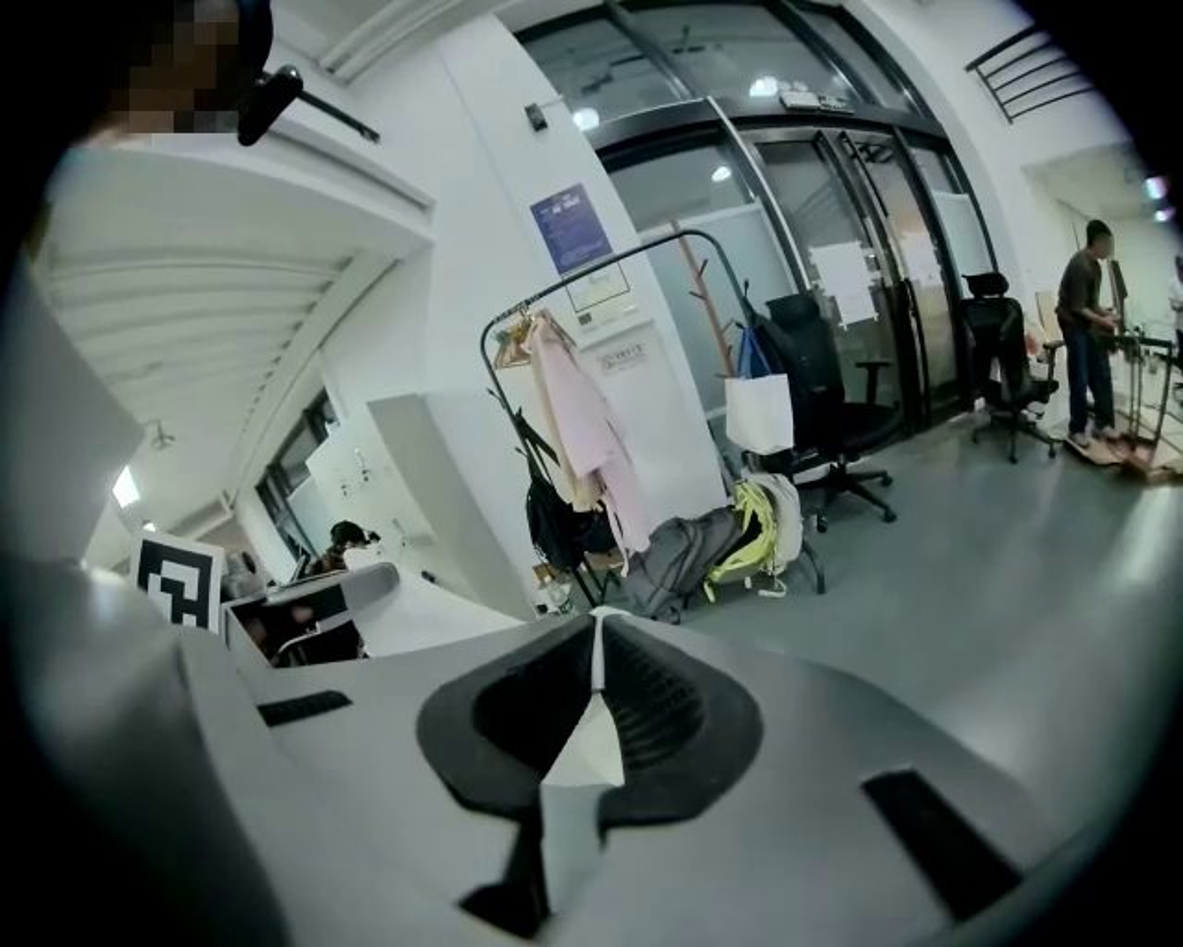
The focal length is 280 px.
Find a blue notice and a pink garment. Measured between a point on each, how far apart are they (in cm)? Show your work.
Blue notice: at (573, 232), depth ≈ 115.4 cm
Pink garment: at (588, 430), depth ≈ 92.3 cm
Offset across the image ≈ 111.1 cm
Depth offset = 115.4 - 92.3 = 23.1 cm
Distance = sqrt(offset across the image^2 + depth offset^2) = sqrt(111.1^2 + 23.1^2) = 113.5 cm
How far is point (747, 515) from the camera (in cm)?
108.4
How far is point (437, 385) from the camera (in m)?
1.56
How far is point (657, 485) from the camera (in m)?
1.64
